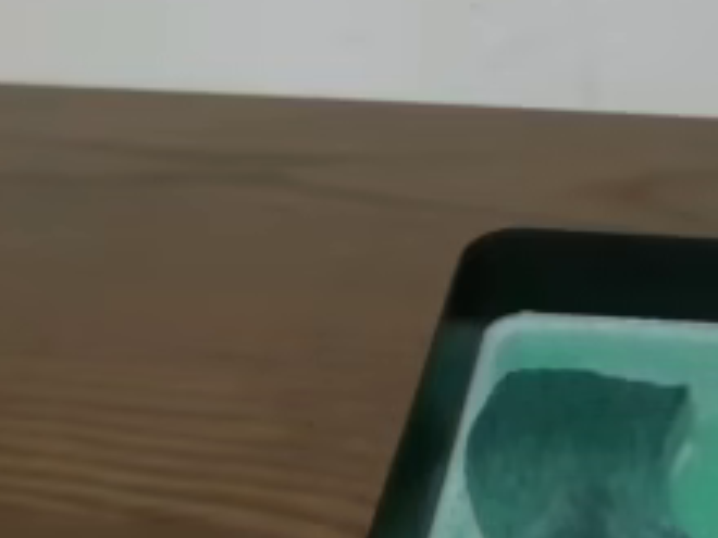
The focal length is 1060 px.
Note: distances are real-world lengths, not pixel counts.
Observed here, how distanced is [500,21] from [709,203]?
16.7 cm

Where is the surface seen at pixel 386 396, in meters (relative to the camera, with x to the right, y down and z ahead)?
(0.012, 0.047, 0.396)

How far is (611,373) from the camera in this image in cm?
38.4

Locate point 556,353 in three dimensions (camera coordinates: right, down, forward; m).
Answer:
(0.075, 0.032, 0.396)

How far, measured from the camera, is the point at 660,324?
402 millimetres

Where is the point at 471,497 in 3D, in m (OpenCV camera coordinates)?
(0.037, 0.073, 0.336)

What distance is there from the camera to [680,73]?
57.7 centimetres

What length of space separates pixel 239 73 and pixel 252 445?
32.9 cm

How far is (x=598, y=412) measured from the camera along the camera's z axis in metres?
0.36

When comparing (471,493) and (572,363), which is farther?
(572,363)

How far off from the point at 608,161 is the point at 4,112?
360 mm

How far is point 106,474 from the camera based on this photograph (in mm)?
375

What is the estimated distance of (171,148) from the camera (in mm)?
603

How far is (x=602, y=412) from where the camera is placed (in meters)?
0.36

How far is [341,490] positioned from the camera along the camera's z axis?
0.35m

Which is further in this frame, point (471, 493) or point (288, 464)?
point (288, 464)

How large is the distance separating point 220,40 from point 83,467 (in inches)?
13.22

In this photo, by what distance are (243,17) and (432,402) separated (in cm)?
33.6

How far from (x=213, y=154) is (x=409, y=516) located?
31.0 centimetres

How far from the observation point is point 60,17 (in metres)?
0.67
